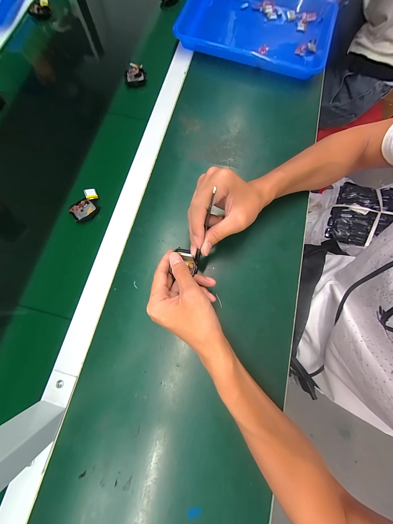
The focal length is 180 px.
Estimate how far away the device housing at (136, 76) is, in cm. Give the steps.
Edge pixels: (124, 77), (146, 77)
Real size ≈ 4.7 cm
Size in the image = 146 − 124 = 22 px
Depth = focal length × real size / size in the image = 180 × 4.7 / 22 = 38.5 cm
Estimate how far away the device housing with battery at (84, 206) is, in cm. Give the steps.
Edge pixels: (98, 194), (74, 219)
Real size ≈ 6.1 cm
Size in the image = √((98 − 74)² + (219 − 194)²) = 35 px
Depth = focal length × real size / size in the image = 180 × 6.1 / 35 = 31.4 cm
